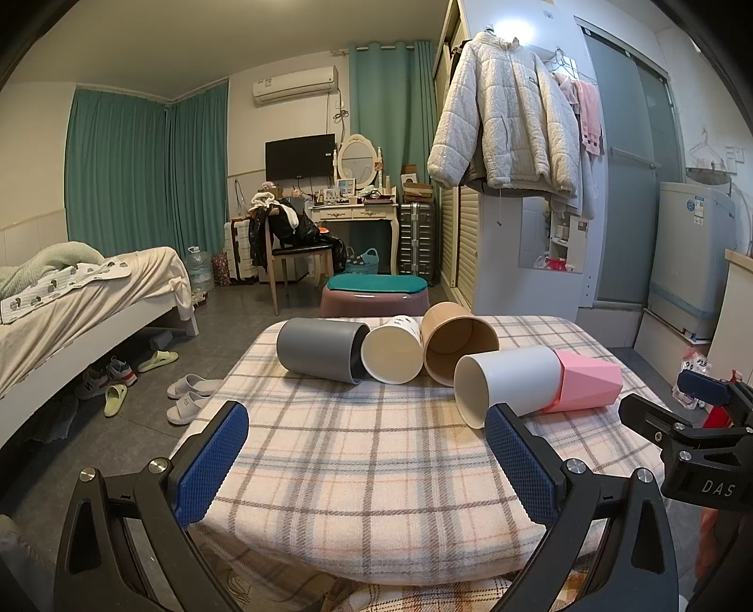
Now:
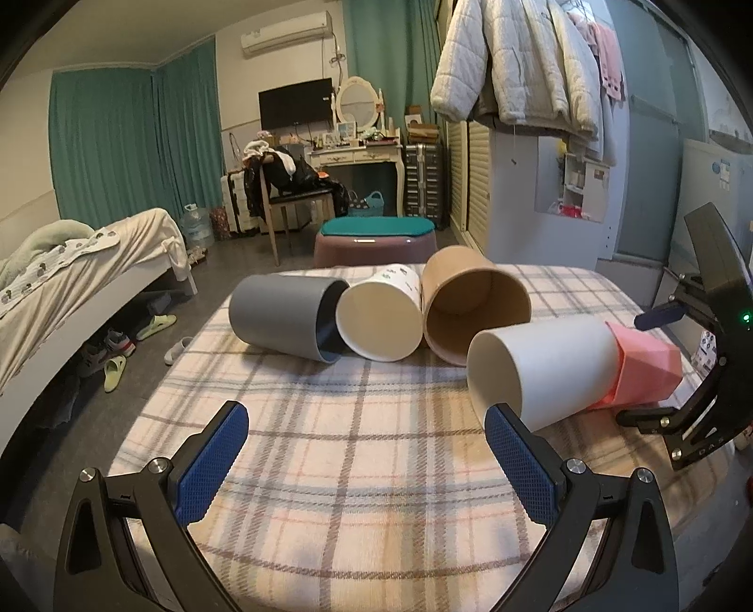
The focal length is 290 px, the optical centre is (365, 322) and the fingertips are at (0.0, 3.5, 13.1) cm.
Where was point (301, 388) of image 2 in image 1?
[335, 400]
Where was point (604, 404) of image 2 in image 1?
[554, 406]
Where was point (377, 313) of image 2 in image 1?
[390, 349]
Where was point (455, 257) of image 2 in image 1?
[446, 310]
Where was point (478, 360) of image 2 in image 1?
[461, 376]
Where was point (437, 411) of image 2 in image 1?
[434, 414]
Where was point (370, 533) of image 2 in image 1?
[395, 486]
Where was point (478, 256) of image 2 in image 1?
[465, 309]
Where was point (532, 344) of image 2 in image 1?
[498, 364]
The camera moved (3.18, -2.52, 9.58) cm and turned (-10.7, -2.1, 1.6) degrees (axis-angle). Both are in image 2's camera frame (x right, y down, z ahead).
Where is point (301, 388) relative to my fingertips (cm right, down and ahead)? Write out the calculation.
In image 1: (335, 400)
Lens distortion: small
Corrected for the turn = (335, 400) rotated by (10.7, 2.1, -1.6) degrees = (348, 345)
Disparity in x = 348 - 301 = 47 px
Pixels from centre = 348 - 365 = -17 px
Depth = (focal length · move right - pixels from centre · move ahead) / disparity = (290 · 3.18 - (-17) · 9.58) / 47 = (922.2 - (-162.86)) / 47 = 1085.06 / 47 = 23.1 cm
Right of the camera ≈ -5.3 cm
Down from the camera ≈ 5.5 cm
Offset = (right, down, depth) - fingertips = (-5.3, 5.5, 23.1) - (0.0, 3.5, 13.1) = (-5.3, 2.0, 10.0) cm
If I closed now, would that point be between the fingertips? no
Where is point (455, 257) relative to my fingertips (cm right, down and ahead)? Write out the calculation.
In image 1: (446, 310)
Lens distortion: small
Corrected for the turn = (446, 310) rotated by (10.7, 2.1, -1.6) degrees = (459, 252)
Disparity in y = 252 - 257 = -5 px, too small to triangulate
Depth ≈ 23.4 cm
Right of the camera ≈ 7.6 cm
Down from the camera ≈ -5.5 cm
Offset = (right, down, depth) - fingertips = (7.6, -5.5, 23.4) - (0.0, 3.5, 13.1) = (7.6, -9.0, 10.3) cm
If I closed now, would that point be between the fingertips? no
